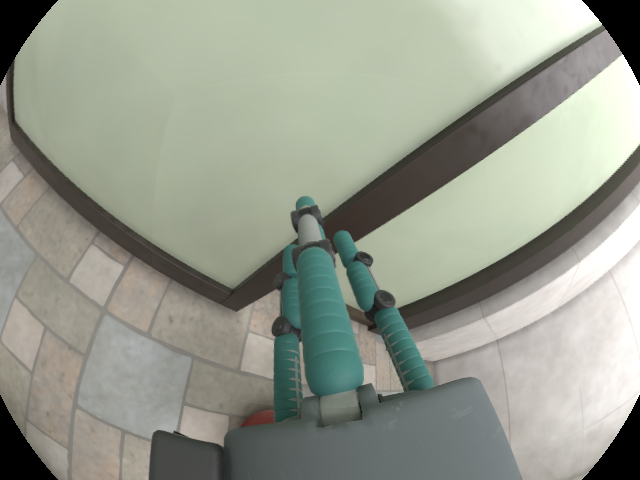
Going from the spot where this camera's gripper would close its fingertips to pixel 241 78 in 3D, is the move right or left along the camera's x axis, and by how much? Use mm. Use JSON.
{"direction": "left", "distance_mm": 68}

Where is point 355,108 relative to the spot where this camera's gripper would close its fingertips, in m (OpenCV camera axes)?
(0.036, -0.119, -0.008)

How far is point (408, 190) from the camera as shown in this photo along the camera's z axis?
211 millimetres

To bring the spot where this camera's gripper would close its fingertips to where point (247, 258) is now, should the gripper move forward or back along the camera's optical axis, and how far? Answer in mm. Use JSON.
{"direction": "forward", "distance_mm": 166}

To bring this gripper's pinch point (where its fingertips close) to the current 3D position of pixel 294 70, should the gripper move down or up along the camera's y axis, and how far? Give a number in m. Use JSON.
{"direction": "up", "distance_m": 0.147}

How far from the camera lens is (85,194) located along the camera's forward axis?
9.54 inches

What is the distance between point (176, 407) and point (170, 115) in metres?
0.505

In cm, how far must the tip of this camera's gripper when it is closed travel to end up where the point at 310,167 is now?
8.7

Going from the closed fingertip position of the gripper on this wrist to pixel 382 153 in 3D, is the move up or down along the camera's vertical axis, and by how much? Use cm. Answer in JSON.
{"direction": "up", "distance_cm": 8.7}

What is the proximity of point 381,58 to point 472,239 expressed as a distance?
52.6 cm

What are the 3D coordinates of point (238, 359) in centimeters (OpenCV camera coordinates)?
(-19.5, 28.5, 43.2)

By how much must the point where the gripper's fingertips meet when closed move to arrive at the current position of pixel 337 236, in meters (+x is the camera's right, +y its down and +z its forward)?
(0.019, -0.003, 0.009)

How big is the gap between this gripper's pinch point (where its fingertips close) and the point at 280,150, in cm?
10.3

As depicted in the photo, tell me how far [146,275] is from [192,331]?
0.165 metres

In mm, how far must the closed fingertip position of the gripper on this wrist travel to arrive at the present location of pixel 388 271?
479

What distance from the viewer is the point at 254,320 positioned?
519 mm

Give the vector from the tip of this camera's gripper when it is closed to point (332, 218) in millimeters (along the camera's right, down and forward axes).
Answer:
(19, -25, 73)

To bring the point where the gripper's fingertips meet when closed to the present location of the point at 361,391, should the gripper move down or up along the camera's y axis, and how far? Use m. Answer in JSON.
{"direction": "down", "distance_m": 0.035}

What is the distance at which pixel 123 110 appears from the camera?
150mm

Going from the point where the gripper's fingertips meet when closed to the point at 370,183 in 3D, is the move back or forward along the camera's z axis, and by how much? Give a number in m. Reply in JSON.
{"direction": "forward", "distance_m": 0.048}
